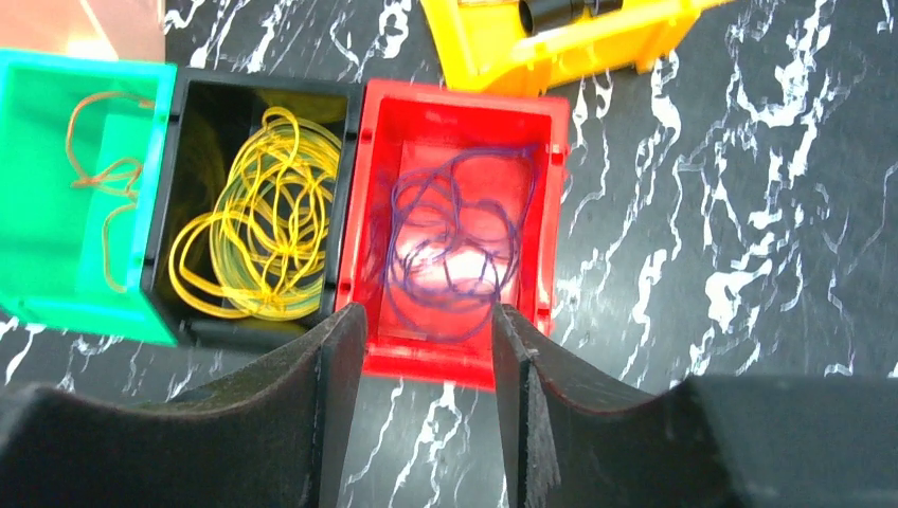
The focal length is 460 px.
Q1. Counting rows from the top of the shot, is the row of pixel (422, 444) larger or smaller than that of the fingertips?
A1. larger

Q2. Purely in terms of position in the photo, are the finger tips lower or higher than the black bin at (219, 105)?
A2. lower

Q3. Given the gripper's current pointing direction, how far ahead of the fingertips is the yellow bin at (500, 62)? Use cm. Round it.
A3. 19

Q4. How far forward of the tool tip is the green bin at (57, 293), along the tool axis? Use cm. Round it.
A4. 12

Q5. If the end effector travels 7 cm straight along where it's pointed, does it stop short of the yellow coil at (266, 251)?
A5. yes

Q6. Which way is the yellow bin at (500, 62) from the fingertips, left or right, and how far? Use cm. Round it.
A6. right 4

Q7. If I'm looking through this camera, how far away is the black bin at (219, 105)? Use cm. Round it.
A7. 31

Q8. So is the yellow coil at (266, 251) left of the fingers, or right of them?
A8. left

